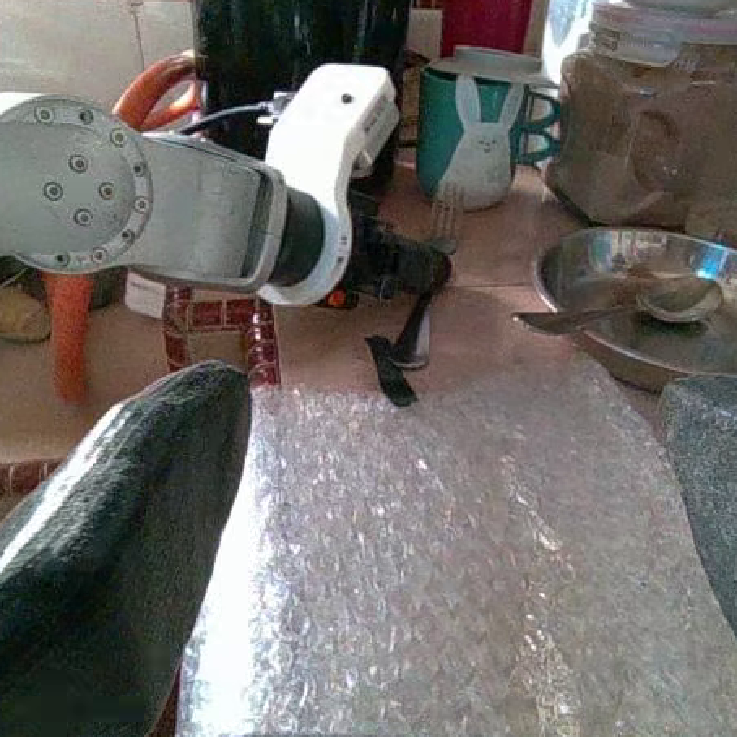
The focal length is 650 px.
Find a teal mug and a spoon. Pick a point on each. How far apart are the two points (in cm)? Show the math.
Teal mug: pixel (478, 127), depth ≈ 46.9 cm
Spoon: pixel (680, 301), depth ≈ 38.3 cm
Difference across the image ≈ 17.2 cm
Depth difference = 46.9 − 38.3 = 8.6 cm
Straight-line distance = √(difference across the image² + depth difference²) = √(17.2² + 8.6²) = 19.2 cm
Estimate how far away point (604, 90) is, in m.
0.45
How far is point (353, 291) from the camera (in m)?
0.34
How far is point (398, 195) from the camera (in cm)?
52.6
